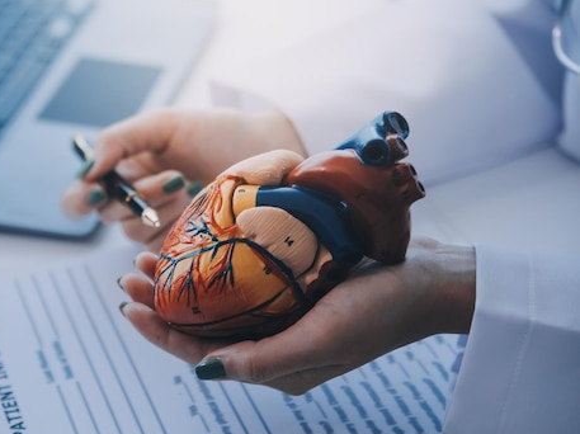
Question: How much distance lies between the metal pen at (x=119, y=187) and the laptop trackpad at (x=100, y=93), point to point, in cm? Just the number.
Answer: 16.1

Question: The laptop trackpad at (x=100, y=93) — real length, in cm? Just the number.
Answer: 9.3

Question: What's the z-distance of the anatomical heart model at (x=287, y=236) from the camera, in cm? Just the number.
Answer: 65.6

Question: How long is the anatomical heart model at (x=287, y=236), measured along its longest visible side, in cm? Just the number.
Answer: 14.3

